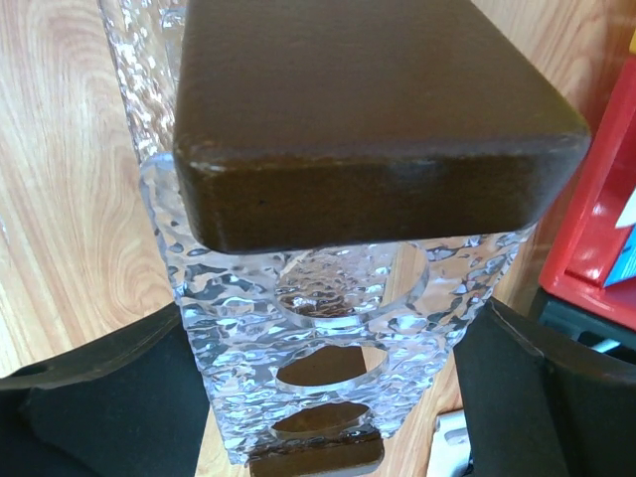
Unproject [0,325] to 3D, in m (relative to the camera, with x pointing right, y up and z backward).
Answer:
(-0.150, -0.041, -0.207)

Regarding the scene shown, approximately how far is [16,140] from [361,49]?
152 millimetres

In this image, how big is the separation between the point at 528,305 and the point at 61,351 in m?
0.28

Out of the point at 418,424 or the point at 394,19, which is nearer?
the point at 394,19

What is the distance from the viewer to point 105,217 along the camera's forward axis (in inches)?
7.33

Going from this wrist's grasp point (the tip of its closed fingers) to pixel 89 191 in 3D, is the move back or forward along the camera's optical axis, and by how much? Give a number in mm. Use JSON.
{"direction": "forward", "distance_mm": 29}

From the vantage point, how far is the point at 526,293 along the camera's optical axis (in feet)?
0.89

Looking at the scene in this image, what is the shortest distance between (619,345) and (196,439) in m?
0.22

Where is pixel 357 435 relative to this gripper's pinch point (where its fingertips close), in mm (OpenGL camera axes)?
(15, -61, -18)

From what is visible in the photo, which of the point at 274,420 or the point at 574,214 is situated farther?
the point at 574,214

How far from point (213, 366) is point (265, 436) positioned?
6.3cm

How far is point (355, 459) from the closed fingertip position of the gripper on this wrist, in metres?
0.08

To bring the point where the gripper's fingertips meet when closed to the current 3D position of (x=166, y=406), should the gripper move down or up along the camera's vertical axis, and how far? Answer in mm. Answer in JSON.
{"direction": "down", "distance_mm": 19}

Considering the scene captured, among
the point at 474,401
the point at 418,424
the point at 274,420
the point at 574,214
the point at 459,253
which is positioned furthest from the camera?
the point at 418,424

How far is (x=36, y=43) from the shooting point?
14.5 centimetres

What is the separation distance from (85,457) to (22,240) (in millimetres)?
152

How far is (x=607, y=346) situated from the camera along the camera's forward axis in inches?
8.79

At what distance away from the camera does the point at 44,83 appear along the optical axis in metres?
0.15

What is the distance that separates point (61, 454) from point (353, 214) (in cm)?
5.4

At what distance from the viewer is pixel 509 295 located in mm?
268

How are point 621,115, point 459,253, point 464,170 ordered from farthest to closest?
point 621,115, point 459,253, point 464,170

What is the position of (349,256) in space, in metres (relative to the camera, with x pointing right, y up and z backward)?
(0.006, -0.003, -0.080)

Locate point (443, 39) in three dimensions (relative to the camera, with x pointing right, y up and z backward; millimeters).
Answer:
(22, 34, -71)

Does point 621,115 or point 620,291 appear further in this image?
point 620,291

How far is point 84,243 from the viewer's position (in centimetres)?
19.2

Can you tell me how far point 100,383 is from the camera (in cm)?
6.8

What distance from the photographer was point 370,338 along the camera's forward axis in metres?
0.10
